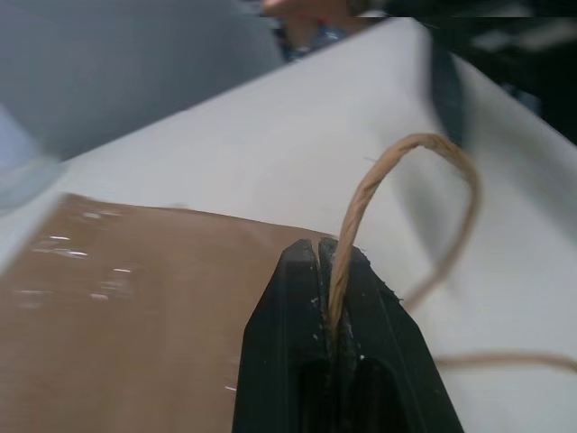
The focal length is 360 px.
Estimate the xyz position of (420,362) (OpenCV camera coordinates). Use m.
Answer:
(0.022, 0.024, 0.058)

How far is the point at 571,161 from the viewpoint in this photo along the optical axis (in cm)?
19.2

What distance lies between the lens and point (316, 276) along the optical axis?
2.77 inches

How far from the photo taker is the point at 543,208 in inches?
6.89

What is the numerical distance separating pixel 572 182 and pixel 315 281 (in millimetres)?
183

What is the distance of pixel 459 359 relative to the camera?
14.0 cm

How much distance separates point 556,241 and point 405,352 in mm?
144

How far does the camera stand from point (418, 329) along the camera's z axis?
0.207ft

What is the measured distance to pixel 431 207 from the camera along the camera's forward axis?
0.682ft

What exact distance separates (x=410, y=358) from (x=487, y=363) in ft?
0.330

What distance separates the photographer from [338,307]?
6.4 centimetres

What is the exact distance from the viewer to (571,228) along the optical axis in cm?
16.1

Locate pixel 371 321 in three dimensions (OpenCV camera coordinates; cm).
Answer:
(1.5, 1.8, 6.2)

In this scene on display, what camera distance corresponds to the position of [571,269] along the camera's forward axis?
0.486 feet

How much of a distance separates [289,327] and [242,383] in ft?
0.038

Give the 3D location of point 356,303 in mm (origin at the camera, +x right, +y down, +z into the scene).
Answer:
(12, 16, 65)
